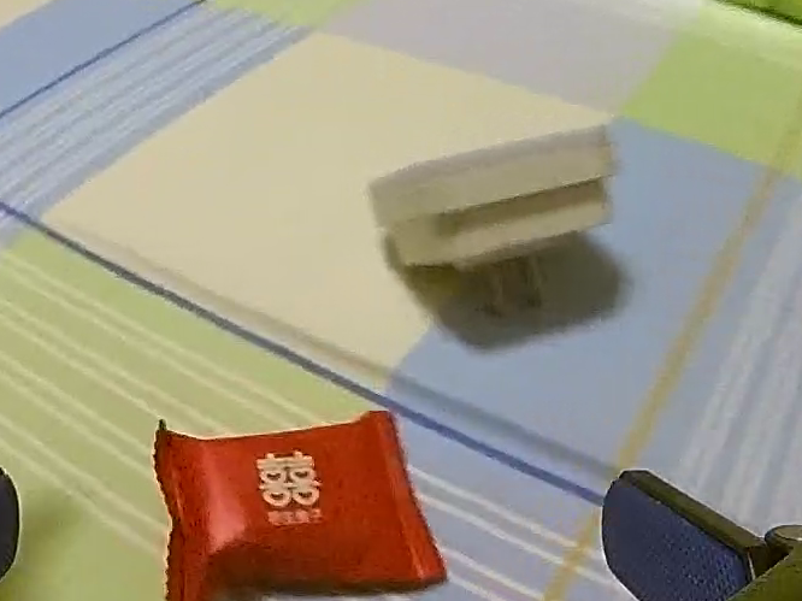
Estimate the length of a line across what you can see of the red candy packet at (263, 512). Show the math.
True span: about 6.1 cm
Edge pixels: (170, 521), (418, 498)
Span in the image = sqrt((418 - 170)^2 + (521 - 498)^2) = 249 px
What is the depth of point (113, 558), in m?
0.215
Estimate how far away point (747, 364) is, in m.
0.250
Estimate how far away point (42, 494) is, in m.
0.230
